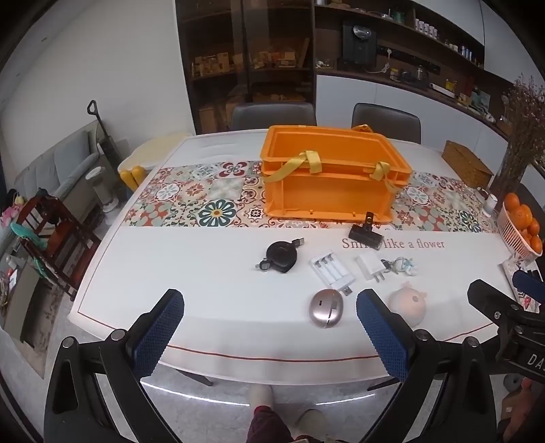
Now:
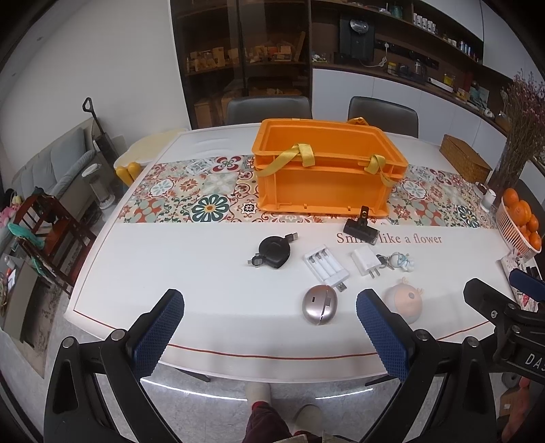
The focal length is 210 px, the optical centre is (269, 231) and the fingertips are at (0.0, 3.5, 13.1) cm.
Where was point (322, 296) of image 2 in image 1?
[328, 299]
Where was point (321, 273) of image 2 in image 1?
[327, 277]
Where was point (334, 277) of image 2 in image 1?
[340, 282]
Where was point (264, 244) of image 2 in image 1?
[271, 248]
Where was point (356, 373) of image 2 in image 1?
[361, 376]
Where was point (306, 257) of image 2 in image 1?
[312, 261]
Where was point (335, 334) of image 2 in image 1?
[341, 336]
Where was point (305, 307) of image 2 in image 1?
[312, 310]
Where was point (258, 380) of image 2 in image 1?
[264, 382]
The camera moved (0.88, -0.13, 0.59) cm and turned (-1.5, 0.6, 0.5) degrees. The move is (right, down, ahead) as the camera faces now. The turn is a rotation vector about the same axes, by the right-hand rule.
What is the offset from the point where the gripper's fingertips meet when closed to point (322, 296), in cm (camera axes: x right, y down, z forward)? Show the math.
Match in image 1: (328, 299)
Lens distortion: small
Corrected for the turn = (328, 299) rotated by (1.5, -0.6, -0.5) degrees = (326, 292)
Parallax in x = 326 − 322 = 4 px, too small to triangulate
Depth by eye ≈ 29.1 cm
Right of the camera ≈ 7.6 cm
Down from the camera ≈ 9.4 cm
Offset = (right, down, depth) − fingertips = (7.6, 9.4, 29.1) − (0.0, 3.5, 13.1) = (7.6, 5.9, 16.0) cm
Would closing now pinch that exact spot? no
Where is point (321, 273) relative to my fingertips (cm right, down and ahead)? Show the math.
Match in image 1: (327, 277)
Lens distortion: small
Corrected for the turn = (327, 277) rotated by (1.5, -0.6, -0.5) degrees = (325, 271)
Parallax in x = 325 − 321 = 4 px, too small to triangulate
Depth by eye ≈ 34.0 cm
Right of the camera ≈ 8.6 cm
Down from the camera ≈ 7.0 cm
Offset = (right, down, depth) − fingertips = (8.6, 7.0, 34.0) − (0.0, 3.5, 13.1) = (8.6, 3.5, 20.9) cm
Would closing now pinch that exact spot? no
